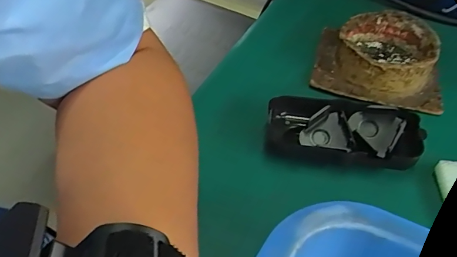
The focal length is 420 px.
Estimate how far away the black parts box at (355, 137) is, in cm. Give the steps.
Endpoints: (266, 125), (424, 140)
Real span ≈ 11.9 cm
Apparent span = √((424 − 266)² + (140 − 125)²) = 159 px
Distance = focal length × real span / apparent span = 420 × 11.9 / 159 = 31.4 cm
